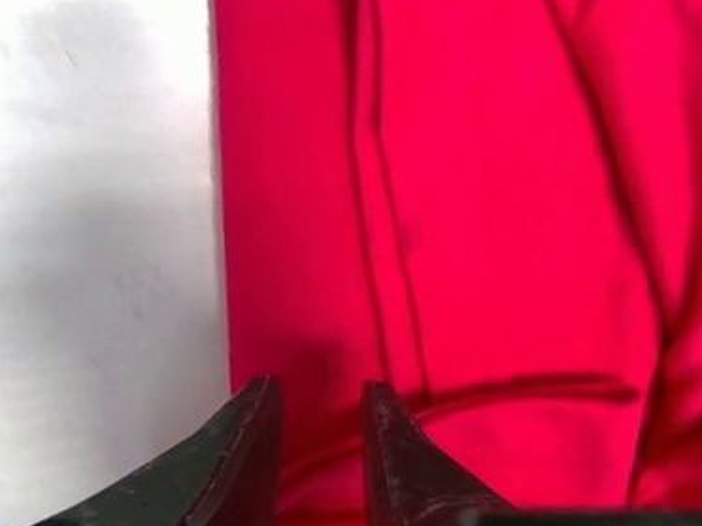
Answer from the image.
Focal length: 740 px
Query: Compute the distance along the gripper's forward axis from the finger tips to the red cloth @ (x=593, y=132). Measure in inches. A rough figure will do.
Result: 2
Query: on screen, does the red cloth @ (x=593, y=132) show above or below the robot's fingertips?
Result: above
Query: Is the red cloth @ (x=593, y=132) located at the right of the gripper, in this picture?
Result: yep
